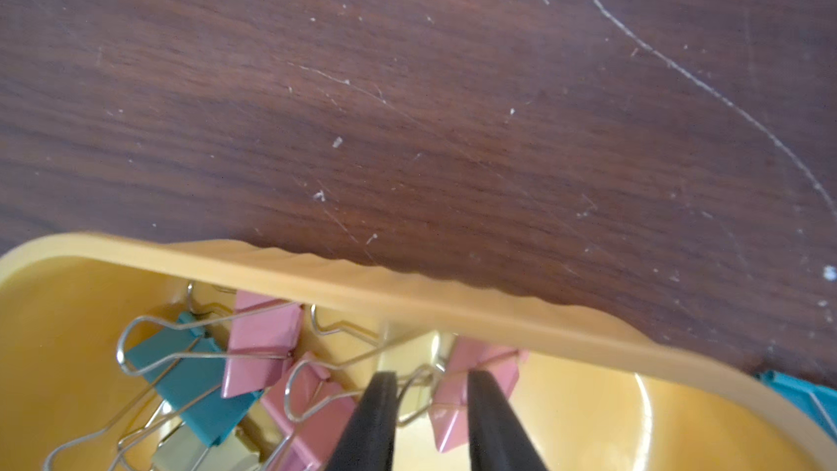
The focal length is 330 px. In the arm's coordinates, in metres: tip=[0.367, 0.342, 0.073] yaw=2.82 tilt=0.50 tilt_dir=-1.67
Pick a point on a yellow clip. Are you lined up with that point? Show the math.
Yellow clip: at (416, 355)
Where the gripper would land: (430, 332)
Gap right in the image ~ -0.006 m
Gap up in the image ~ -0.010 m
Image right, in the arm's axes = (cos(yaw), sin(yaw)) = (cos(2.82), sin(2.82)) = (-0.949, 0.316)
Image up, in the arm's axes = (-sin(yaw), cos(yaw)) = (-0.316, -0.949)
Move = gap right * image right + gap up * image up = -0.006 * (-0.949, 0.316) + (-0.010) * (-0.316, -0.949) = (0.009, 0.008) m
Goal = tip + move = (0.367, 0.342) + (0.009, 0.008) = (0.376, 0.350) m
Distance to move = sqrt(0.009**2 + 0.008**2) = 0.012 m
Lined up (within 0.02 m)? 0.012 < 0.02, so yes
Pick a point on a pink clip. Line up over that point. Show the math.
Pink clip: at (453, 401)
Where the gripper would land: (430, 332)
Gap right in the image ~ 0.010 m
Gap up in the image ~ -0.023 m
Image right, in the arm's axes = (cos(yaw), sin(yaw)) = (cos(2.82), sin(2.82)) = (-0.949, 0.316)
Image up, in the arm's axes = (-sin(yaw), cos(yaw)) = (-0.316, -0.949)
Move = gap right * image right + gap up * image up = 0.010 * (-0.949, 0.316) + (-0.023) * (-0.316, -0.949) = (-0.002, 0.025) m
Goal = tip + move = (0.367, 0.342) + (-0.002, 0.025) = (0.365, 0.367) m
Distance to move = sqrt((-0.002)**2 + 0.025**2) = 0.025 m
Lined up before the move (within 0.02 m)? 0.025 >= 0.02, so no
